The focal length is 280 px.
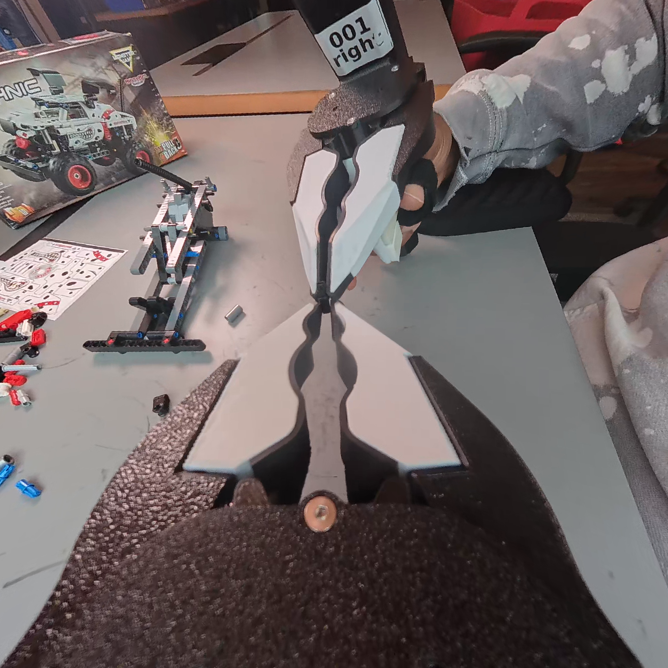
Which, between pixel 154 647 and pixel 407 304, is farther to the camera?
pixel 407 304

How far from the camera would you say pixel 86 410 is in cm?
21.2

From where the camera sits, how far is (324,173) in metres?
0.17

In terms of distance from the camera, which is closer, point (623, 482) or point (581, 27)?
point (623, 482)

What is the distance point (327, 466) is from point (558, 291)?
396 mm

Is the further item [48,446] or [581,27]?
[581,27]

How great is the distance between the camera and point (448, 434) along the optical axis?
0.07 metres

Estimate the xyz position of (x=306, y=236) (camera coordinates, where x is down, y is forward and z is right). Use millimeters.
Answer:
(-53, 151, -15)

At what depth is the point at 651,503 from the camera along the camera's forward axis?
152 mm

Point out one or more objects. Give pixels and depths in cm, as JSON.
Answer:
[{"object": "gray table", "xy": [452, 325], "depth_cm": 23.0}, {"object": "sticker sheet", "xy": [54, 275], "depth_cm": 31.1}, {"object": "toy truck box", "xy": [77, 119], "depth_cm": 36.1}]

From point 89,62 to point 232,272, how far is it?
339 millimetres

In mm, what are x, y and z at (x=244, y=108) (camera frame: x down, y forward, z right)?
(-450, 558, -178)

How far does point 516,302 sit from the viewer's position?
238 mm

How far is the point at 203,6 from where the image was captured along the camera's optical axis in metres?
2.52

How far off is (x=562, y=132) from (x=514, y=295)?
5.85 inches

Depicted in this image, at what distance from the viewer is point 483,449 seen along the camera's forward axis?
2.67 inches

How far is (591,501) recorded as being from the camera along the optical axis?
0.505 feet

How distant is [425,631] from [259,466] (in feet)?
0.13
